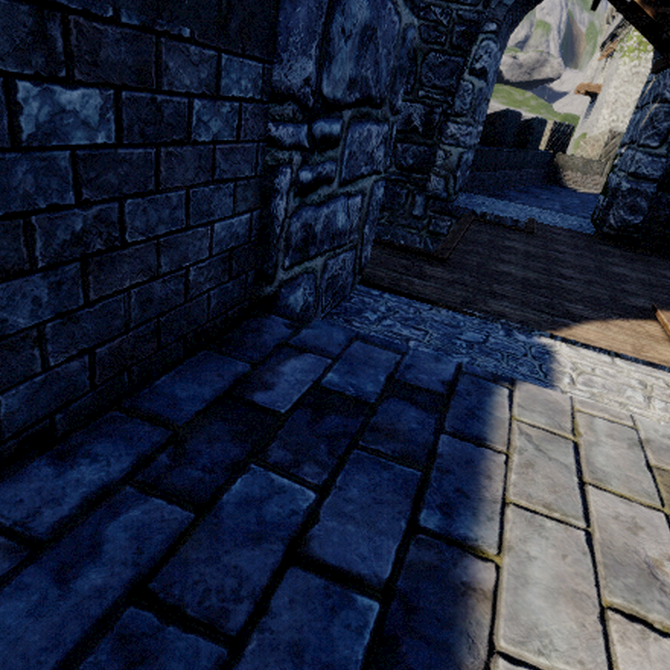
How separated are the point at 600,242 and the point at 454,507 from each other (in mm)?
8525

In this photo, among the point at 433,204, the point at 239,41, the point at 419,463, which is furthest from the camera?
the point at 433,204

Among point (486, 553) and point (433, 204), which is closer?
point (486, 553)

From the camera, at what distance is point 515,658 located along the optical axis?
1081mm

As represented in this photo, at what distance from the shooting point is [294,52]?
2.15 meters

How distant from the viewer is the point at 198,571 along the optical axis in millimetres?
1164

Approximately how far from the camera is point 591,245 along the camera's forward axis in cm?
818

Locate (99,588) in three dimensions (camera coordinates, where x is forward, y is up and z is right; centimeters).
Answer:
(107, -57, -53)

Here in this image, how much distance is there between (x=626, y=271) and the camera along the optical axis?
22.6ft

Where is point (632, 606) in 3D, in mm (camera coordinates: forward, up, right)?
(1292, -736, 805)

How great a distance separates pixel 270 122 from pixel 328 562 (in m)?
1.81

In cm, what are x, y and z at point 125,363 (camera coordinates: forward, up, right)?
(172, -10, -74)

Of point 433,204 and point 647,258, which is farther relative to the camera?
point 433,204

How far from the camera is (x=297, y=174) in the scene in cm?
253

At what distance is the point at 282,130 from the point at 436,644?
81.6 inches

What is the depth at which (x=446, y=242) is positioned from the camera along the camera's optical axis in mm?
6355

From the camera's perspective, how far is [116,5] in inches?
50.5

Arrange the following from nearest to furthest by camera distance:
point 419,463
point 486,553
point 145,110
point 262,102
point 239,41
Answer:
point 486,553 < point 145,110 < point 419,463 < point 239,41 < point 262,102

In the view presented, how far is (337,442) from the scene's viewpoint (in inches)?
67.7

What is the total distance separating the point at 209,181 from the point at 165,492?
1.15 meters

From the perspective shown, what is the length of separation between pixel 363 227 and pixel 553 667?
11.0ft

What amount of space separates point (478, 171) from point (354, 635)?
1196 centimetres

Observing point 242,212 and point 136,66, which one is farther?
point 242,212
